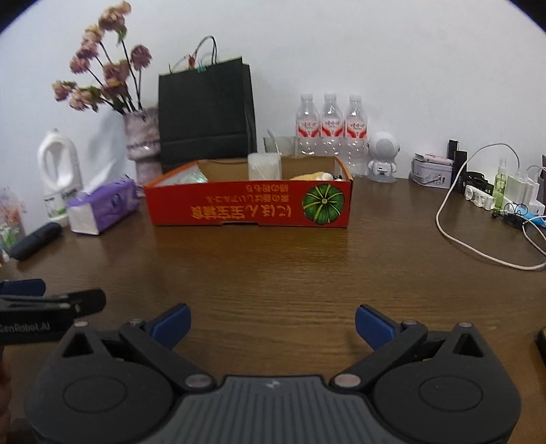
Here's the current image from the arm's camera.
> Estimate the true distance between pixel (481,163) and pixel (94,246).
A. 21.0 inches
B. 39.7 inches
C. 75.1 inches
D. 11.1 inches
B. 39.7 inches
> quick q: pixel (94,246) under 6 inches from the cam?
A. Yes
B. No
B. No
> Depth of pixel (96,218) from the viewer?
A. 23.2 inches
B. 14.8 inches
B. 14.8 inches
> Roughly how far is pixel (239,265) from pixel (458,240) in the actual scene?
A. 12.3 inches
B. 55.0 inches
C. 26.0 inches
A. 12.3 inches
> How far is pixel (119,149) beyond pixel (294,223) as seen from the camera?
A. 15.4 inches
B. 28.1 inches
A. 15.4 inches
